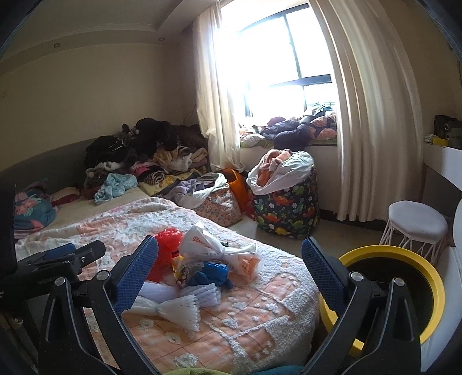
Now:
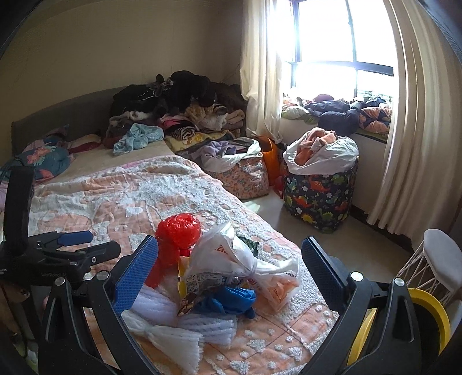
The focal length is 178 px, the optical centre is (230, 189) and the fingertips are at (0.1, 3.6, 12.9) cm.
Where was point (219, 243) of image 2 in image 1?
[194, 234]
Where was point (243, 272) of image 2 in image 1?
[216, 253]
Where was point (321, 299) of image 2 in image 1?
[284, 270]
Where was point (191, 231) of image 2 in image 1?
[177, 237]
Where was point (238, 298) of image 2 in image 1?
[215, 268]
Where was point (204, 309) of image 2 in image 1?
[194, 283]
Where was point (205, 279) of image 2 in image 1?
[192, 266]
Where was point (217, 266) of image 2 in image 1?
[196, 250]
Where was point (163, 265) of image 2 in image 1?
[161, 266]
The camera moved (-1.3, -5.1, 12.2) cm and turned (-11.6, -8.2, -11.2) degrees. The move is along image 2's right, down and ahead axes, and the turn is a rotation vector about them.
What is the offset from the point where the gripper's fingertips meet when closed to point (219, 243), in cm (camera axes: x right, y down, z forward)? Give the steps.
In image 1: (194, 234)
Lens distortion: small
Without the rotation = (194, 234) rotated by (11.6, 8.2, 11.2) degrees = (216, 192)
Shift in y = 192 − 243 = -51 px
Pixels from centre = 192 − 189 = 3 px
Depth = (focal length × move down − pixels from centre × move ahead) / shift = (178 × (-5.1) − 3 × 12.2) / (-51) = (-907.8 − 36.6) / (-51) = -944.4 / (-51) = 18.5 cm
Right of the camera ≈ -1.2 cm
Down from the camera ≈ 5.8 cm
Offset = (right, down, depth) − fingertips = (-1.2, 5.8, 18.5) − (0.1, 3.6, 12.9) = (-1.3, 2.2, 5.6) cm
Between the fingers? no
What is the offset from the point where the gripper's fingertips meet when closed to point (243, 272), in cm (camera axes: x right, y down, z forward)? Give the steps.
In image 1: (216, 253)
Lens distortion: small
Without the rotation = (216, 253) rotated by (11.6, 8.2, 11.2) degrees = (233, 213)
Shift in y = 213 − 272 = -59 px
Pixels from centre = 213 − 189 = 24 px
Depth = (focal length × move down − pixels from centre × move ahead) / shift = (178 × (-5.1) − 24 × 12.2) / (-59) = (-907.8 − 292.8) / (-59) = -1200.6 / (-59) = 20.3 cm
Right of the camera ≈ 1.7 cm
Down from the camera ≈ 10.3 cm
Offset = (right, down, depth) − fingertips = (1.7, 10.3, 20.3) − (0.1, 3.6, 12.9) = (1.6, 6.7, 7.4) cm
Between the fingers? no
